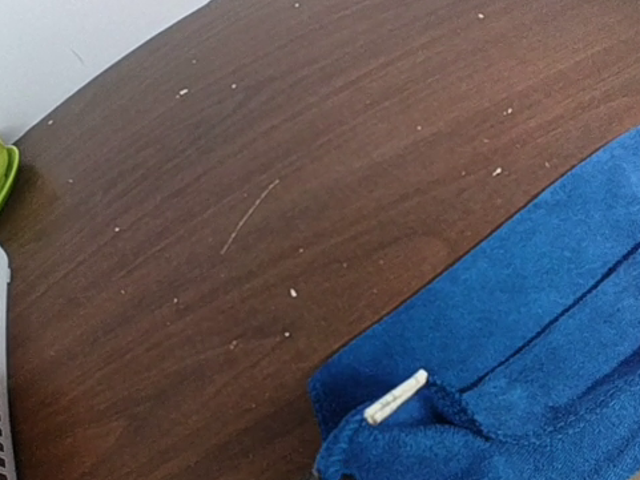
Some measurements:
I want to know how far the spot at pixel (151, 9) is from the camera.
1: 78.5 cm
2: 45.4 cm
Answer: 2
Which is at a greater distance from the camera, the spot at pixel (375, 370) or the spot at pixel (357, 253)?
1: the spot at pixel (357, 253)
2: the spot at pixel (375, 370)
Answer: 1
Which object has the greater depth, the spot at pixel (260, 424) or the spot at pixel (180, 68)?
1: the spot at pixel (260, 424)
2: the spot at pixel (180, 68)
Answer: 2
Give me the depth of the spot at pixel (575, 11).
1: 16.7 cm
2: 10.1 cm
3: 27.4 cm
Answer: 3
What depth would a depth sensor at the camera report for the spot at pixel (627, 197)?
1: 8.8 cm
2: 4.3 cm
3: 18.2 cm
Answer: 3
